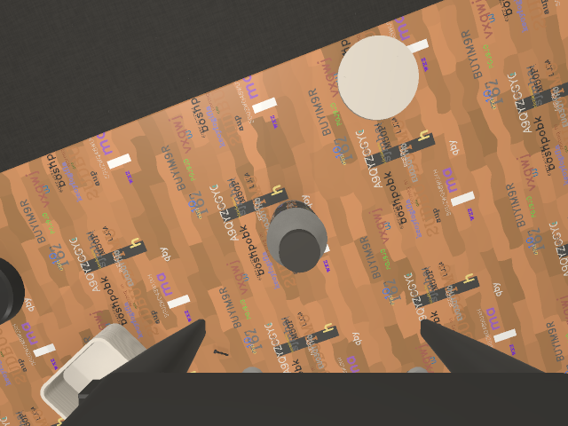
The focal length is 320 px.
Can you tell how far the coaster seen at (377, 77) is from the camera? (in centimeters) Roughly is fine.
Depth: 36 centimeters.
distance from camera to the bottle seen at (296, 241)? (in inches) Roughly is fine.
I'd say 9 inches.
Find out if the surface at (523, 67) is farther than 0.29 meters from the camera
Yes.
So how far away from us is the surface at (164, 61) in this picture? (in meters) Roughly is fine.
Its depth is about 1.27 meters.
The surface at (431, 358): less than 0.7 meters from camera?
Yes.
